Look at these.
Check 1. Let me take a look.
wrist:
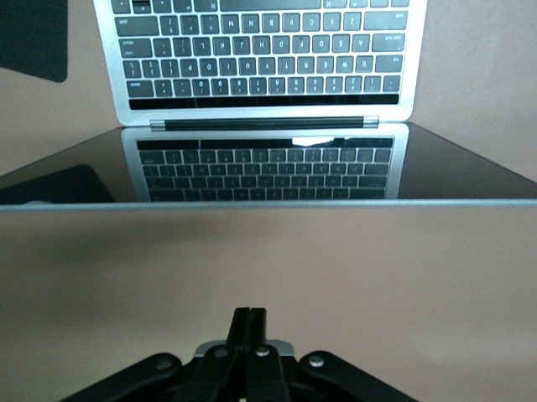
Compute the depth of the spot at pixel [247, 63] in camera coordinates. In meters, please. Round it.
Approximately 0.31 meters
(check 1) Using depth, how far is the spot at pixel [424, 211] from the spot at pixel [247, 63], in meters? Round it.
Approximately 0.26 meters
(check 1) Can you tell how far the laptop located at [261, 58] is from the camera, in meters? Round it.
Approximately 0.31 meters
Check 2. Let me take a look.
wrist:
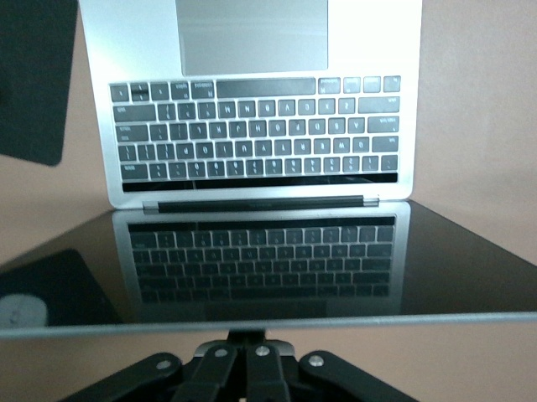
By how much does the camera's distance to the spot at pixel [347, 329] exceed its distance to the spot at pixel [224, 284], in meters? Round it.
Approximately 0.19 meters
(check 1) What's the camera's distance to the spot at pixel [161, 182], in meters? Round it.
Approximately 0.21 meters
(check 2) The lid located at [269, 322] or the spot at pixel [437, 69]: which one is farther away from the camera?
The spot at pixel [437, 69]
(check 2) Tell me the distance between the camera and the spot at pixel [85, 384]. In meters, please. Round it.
Approximately 0.37 meters
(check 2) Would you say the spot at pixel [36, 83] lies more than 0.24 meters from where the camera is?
Yes
